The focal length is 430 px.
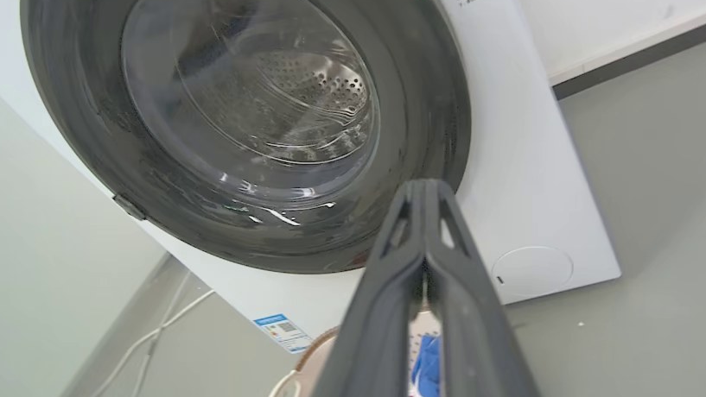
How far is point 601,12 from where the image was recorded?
863mm

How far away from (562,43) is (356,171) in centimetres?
69.7

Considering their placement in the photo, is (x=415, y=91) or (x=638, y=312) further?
(x=638, y=312)

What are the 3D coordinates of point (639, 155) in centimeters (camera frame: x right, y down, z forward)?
(54.5, -8.0, 74.3)

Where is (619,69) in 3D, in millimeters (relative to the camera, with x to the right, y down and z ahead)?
(633, -309, 926)

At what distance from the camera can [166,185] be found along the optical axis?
0.602m

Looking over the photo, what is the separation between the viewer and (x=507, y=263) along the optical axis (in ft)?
1.934

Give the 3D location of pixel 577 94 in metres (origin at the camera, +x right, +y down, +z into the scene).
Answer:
(0.555, -0.259, 0.985)

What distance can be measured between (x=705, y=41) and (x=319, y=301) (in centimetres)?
101.6

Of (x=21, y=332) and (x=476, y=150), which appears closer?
(x=476, y=150)

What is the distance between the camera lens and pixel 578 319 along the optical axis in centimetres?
60.0

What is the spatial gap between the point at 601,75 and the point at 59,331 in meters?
1.552

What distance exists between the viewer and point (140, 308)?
4.690 feet

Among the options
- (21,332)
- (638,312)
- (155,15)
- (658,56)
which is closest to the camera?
(155,15)

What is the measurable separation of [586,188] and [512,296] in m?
0.225

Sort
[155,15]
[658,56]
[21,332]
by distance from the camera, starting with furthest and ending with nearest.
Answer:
[21,332] → [658,56] → [155,15]

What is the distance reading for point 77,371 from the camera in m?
1.280

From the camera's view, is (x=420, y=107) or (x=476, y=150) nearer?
(x=420, y=107)

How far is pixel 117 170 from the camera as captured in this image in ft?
1.910

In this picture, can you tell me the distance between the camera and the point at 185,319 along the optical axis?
4.275 feet

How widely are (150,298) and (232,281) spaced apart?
2.806ft

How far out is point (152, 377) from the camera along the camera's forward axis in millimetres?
1179

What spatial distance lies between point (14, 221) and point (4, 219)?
21 mm
